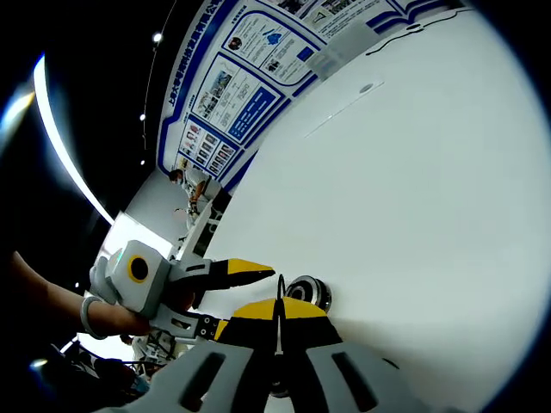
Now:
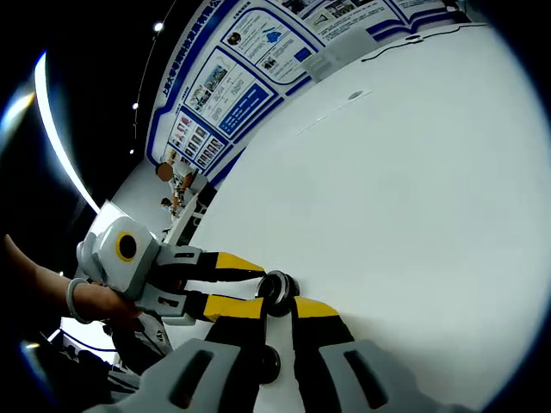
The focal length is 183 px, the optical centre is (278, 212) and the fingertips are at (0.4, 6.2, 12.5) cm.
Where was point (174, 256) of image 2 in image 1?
[185, 271]
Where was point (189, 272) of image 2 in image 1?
[202, 282]
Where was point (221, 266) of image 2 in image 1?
[233, 271]
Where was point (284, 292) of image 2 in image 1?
[316, 298]
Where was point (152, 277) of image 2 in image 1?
[166, 296]
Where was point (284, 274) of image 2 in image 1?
[315, 279]
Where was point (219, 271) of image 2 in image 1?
[231, 277]
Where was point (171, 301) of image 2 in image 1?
[184, 323]
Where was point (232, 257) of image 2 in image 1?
[242, 262]
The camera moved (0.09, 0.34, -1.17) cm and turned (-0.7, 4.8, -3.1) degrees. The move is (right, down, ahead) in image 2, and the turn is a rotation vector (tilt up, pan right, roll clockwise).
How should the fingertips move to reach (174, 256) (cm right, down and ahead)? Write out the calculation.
Same point in image 1: (185, 271)
Lens distortion: too large to triangulate
Depth ~ 17.1 cm
Right of the camera ~ -11.4 cm
Down from the camera ~ 4.8 cm
From the fingertips = (right, down, depth) - fingertips = (-11.4, 4.8, 17.1) - (0.4, 6.2, 12.5) = (-11.8, -1.4, 4.6) cm
Is that point where the fingertips would close? no
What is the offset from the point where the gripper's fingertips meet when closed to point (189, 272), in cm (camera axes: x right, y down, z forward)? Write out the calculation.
Same point in image 1: (202, 282)
Lens distortion: too large to triangulate
Depth ~ 17.0 cm
Right of the camera ~ -9.5 cm
Down from the camera ~ 6.3 cm
From the fingertips = (right, down, depth) - fingertips = (-9.5, 6.3, 17.0) - (0.4, 6.2, 12.5) = (-9.9, 0.1, 4.5) cm
Is that point where the fingertips would close? no
